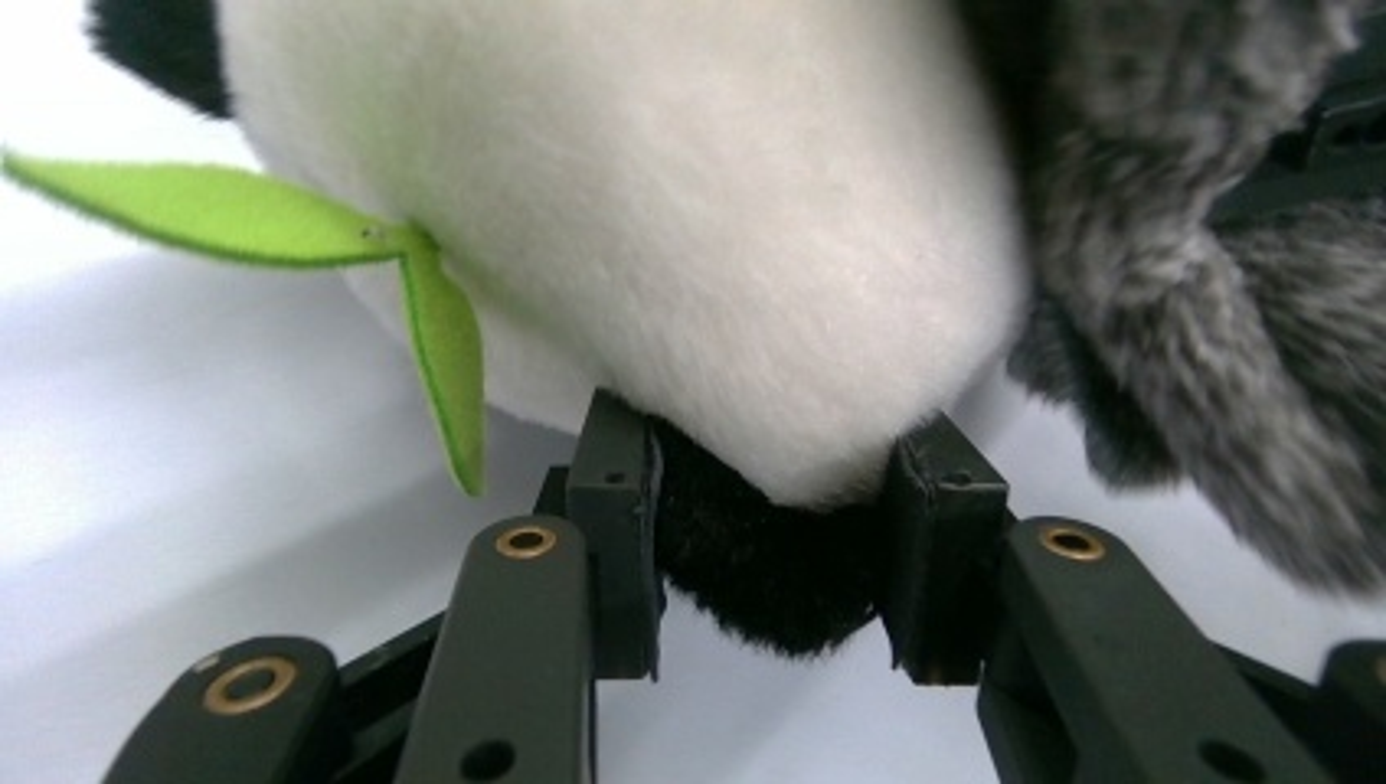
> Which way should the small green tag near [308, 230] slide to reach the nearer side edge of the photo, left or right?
left
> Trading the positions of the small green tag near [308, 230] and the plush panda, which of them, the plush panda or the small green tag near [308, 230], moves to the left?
the plush panda
